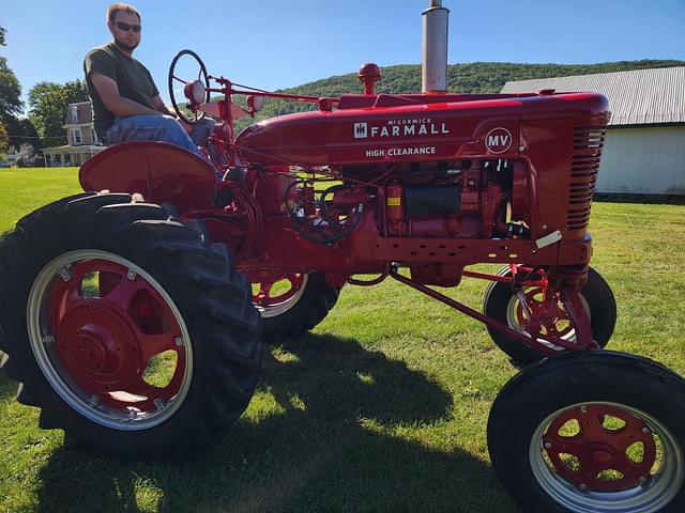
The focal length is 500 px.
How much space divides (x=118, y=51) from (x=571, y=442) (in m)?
3.30

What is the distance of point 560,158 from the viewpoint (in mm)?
2297

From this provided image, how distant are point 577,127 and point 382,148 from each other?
2.90 ft

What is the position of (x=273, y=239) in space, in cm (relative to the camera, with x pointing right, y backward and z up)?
(-42, -306, 10)

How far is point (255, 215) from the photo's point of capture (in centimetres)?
305

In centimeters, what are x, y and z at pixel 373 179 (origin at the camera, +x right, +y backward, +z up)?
(16, -263, 41)

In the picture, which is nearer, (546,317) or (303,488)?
(303,488)

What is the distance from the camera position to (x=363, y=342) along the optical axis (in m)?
4.02

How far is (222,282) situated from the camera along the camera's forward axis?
2240 mm

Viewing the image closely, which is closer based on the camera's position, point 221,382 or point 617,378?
point 617,378

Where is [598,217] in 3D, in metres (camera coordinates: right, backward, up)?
(5.75, -11.28, 0.88)

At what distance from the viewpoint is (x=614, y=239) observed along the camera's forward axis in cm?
824

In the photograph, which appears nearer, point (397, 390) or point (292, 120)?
point (292, 120)

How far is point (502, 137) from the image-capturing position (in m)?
2.31

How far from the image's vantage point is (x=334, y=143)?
8.34 feet

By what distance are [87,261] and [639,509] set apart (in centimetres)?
268

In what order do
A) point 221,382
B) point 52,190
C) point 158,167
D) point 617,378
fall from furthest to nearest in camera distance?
1. point 52,190
2. point 158,167
3. point 221,382
4. point 617,378

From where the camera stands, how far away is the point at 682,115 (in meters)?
15.9

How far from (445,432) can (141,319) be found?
5.63ft

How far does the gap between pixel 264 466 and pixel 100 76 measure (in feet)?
7.77

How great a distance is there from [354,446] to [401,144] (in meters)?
1.54

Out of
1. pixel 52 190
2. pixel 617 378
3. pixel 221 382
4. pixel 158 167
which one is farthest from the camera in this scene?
pixel 52 190

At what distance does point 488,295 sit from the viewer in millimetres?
3590
